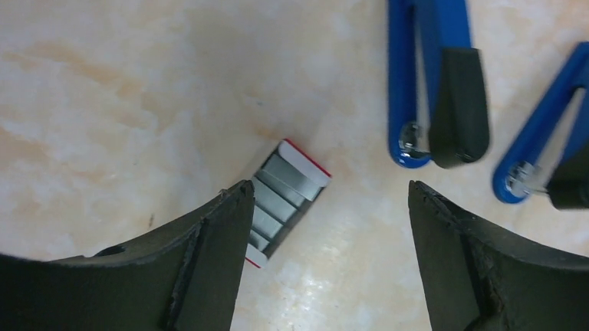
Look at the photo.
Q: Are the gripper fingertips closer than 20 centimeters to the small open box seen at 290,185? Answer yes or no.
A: yes
